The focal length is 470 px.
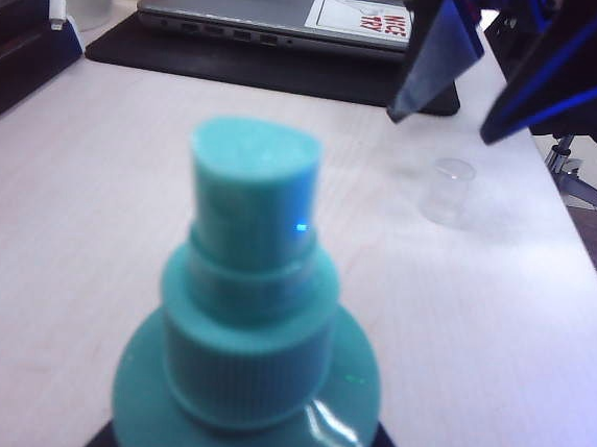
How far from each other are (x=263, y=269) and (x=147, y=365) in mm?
30

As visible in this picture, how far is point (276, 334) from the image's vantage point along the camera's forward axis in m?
0.07

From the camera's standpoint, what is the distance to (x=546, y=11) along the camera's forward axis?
22.1 cm

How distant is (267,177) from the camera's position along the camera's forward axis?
0.192 feet

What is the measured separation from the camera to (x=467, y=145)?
28.7 cm

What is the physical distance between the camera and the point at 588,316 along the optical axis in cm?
19.3

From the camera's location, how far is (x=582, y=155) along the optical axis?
0.93 meters

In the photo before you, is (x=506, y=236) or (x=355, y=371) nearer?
(x=355, y=371)

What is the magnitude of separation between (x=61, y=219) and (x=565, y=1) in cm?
22.6

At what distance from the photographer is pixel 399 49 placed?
1.125 feet

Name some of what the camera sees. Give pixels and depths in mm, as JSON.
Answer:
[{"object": "lid", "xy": [448, 190], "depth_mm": 248}]

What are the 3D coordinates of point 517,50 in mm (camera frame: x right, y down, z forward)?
(313, -248, 682)

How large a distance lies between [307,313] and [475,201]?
0.649 feet

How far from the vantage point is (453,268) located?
0.676ft

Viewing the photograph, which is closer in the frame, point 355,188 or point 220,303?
point 220,303

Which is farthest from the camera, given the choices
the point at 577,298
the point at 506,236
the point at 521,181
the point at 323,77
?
the point at 323,77

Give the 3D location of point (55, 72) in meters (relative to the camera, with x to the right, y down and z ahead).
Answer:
(-0.156, -0.098, 0.304)

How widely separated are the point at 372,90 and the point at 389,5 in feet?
0.41
